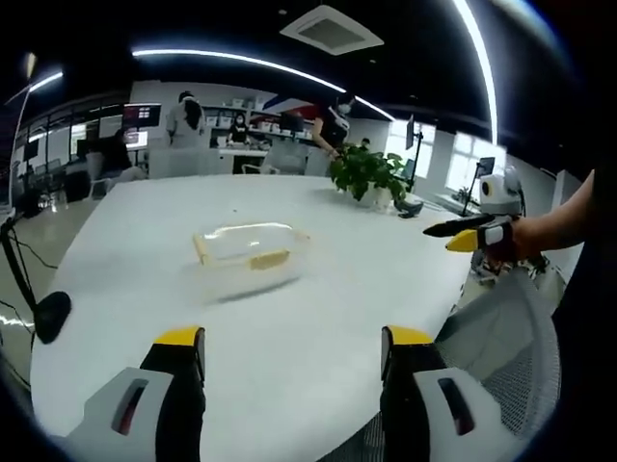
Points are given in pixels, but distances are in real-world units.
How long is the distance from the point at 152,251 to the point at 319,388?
1.254 ft

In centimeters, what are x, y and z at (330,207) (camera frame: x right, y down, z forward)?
(11.0, -10.4, 80.8)

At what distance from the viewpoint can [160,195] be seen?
2.103 feet

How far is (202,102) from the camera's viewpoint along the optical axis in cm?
405.5

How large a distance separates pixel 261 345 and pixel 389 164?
0.861m

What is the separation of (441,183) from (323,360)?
6.015m

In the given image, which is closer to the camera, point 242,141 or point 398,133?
point 242,141

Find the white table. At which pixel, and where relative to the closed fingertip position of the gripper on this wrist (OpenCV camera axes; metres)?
(319, 318), offset (0.027, 0.073, 0.155)

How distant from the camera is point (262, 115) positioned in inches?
201.93

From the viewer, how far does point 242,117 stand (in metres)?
4.323

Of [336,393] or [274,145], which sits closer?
[336,393]

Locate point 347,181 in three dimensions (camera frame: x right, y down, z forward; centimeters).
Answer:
(20.1, -23.2, 87.9)

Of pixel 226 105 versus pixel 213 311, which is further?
pixel 226 105

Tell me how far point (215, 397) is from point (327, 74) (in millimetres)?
5442

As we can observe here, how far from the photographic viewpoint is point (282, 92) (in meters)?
5.119

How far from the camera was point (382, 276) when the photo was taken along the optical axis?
40.8 centimetres

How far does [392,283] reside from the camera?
1.275 feet

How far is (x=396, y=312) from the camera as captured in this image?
0.309m
